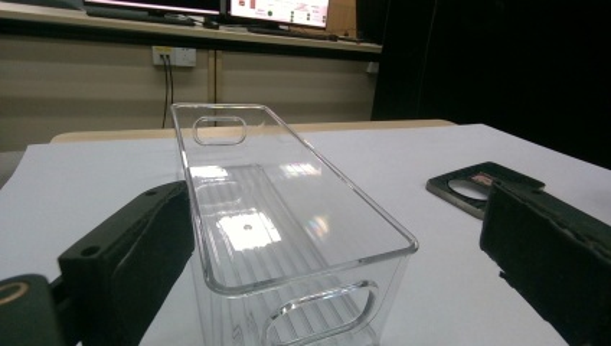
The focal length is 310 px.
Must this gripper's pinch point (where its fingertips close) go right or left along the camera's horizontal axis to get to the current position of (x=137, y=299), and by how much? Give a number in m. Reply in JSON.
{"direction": "left", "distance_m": 0.045}

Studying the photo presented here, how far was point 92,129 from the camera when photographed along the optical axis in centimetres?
130.7

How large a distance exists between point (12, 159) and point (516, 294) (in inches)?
74.62

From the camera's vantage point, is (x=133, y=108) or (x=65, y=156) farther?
(x=133, y=108)

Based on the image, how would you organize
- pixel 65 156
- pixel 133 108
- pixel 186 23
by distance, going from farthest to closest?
pixel 186 23
pixel 133 108
pixel 65 156

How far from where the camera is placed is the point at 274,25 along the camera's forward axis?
5.992ft

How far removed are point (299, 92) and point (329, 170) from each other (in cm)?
161.6

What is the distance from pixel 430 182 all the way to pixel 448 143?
21.8cm

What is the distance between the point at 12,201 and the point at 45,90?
47.74 inches

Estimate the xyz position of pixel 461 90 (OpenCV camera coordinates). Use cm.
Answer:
(77.3, -41.2, 154.4)

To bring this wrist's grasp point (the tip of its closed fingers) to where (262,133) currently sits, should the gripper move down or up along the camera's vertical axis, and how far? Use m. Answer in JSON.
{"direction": "up", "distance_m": 0.051}

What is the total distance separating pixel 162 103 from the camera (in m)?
1.40

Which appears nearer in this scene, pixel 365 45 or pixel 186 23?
pixel 186 23

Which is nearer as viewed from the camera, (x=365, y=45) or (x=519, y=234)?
(x=519, y=234)

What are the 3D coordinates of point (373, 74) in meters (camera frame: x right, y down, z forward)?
(0.432, -0.630, 1.990)

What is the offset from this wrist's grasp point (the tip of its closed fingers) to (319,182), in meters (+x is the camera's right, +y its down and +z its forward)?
(0.000, 0.000, 0.126)

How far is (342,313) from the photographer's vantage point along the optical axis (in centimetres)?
19.6

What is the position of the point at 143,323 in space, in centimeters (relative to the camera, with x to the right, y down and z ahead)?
(-3.5, 3.3, 6.7)

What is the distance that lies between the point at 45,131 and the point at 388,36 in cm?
148.4

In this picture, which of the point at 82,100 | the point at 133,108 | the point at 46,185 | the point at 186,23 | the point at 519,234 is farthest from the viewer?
the point at 186,23

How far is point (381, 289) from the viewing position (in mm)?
152

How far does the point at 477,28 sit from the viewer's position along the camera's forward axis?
1452 mm

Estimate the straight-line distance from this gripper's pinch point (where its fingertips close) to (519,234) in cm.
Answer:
5.7

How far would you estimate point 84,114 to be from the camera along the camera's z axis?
1268 mm

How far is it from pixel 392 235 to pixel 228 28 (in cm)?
170.7

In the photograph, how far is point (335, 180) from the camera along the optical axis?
0.22 meters

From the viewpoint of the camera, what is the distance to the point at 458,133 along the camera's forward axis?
0.62 meters
